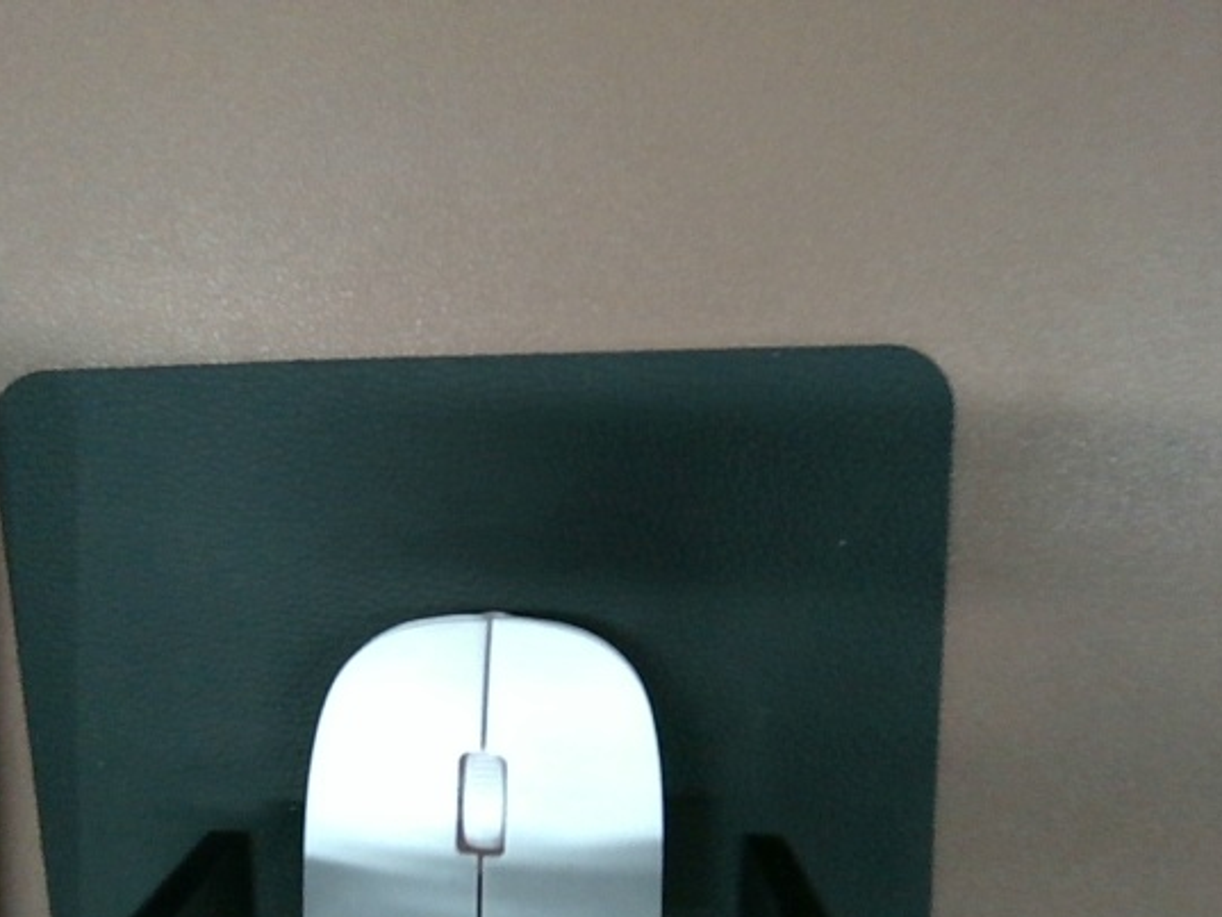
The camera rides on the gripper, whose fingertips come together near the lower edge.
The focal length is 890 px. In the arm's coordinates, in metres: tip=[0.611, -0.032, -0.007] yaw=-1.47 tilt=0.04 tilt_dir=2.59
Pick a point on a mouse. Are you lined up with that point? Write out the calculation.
Mouse: pixel (483, 856)
Going straight down, the gripper lands at: (495, 889)
Gap right in the image ≈ 0.000 m
Gap up in the image ≈ 0.017 m
Image right, in the arm's axes = (cos(yaw), sin(yaw)) = (cos(-1.47), sin(-1.47)) = (0.101, -0.995)
Image up, in the arm's axes = (-sin(yaw), cos(yaw)) = (0.995, 0.101)
Move = gap right × image right + gap up × image up = 0.000 × (0.101, -0.995) + 0.017 × (0.995, 0.101) = (0.017, 0.002) m
New position = tip + move = (0.611, -0.032) + (0.017, 0.002) = (0.628, -0.030) m
Distance to move = √(0.017² + 0.002²) = 0.017 m
Lined up (within 0.02 m)? 0.017 < 0.02, so yes
